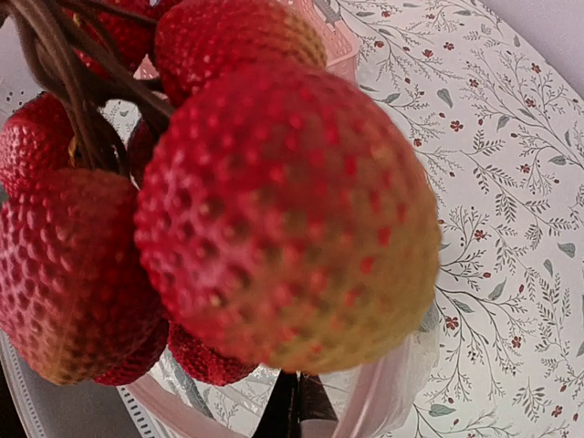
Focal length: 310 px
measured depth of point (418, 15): 15.8 inches
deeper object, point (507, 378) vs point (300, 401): point (507, 378)
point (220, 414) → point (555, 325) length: 17.3 inches
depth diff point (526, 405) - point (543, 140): -2.5 inches
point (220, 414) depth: 13.5 inches
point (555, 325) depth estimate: 10.5 inches
